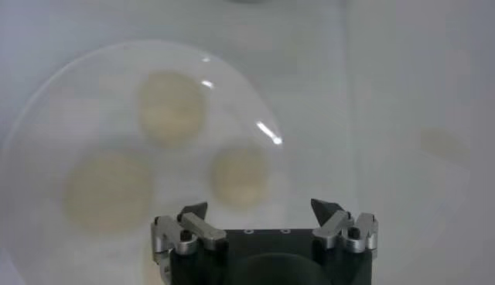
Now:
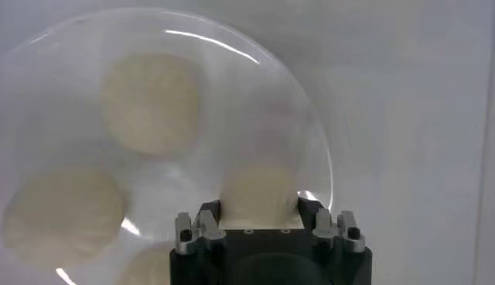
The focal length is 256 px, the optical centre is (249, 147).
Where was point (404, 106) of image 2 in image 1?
[316, 117]
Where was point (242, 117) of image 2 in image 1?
[228, 120]
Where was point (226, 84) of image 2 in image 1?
[217, 97]
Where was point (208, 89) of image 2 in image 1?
[206, 100]
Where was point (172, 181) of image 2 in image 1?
[184, 167]
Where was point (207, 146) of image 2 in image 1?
[207, 141]
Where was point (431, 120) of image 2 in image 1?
[330, 126]
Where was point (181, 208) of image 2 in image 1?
[190, 188]
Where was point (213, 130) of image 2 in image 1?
[210, 129]
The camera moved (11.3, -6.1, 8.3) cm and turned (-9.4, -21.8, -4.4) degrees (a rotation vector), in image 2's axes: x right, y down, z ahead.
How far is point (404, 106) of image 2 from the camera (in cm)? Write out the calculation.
Same point in image 1: (316, 117)
Lens distortion: small
Without the rotation = (316, 117) rotated by (9.4, 21.8, 4.4) degrees = (448, 73)
Parallax in x = 448 - 404 = 44 px
Pixels from centre = 448 - 249 = 199 px
Depth = (focal length * move right - pixels from centre * move ahead) / parallax = (256 * 11.3 - 199 * 8.3) / 44 = (2892.8 - 1651.7) / 44 = 1241.1 / 44 = 28.2 cm
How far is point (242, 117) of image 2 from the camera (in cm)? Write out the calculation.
Same point in image 1: (228, 120)
Lens distortion: small
Without the rotation = (228, 120) rotated by (9.4, 21.8, 4.4) degrees = (333, 76)
Parallax in x = 333 - 242 = 91 px
Pixels from centre = 333 - 249 = 84 px
Depth = (focal length * move right - pixels from centre * move ahead) / parallax = (256 * 11.3 - 84 * 8.3) / 91 = (2892.8 - 697.2) / 91 = 2195.6 / 91 = 24.1 cm
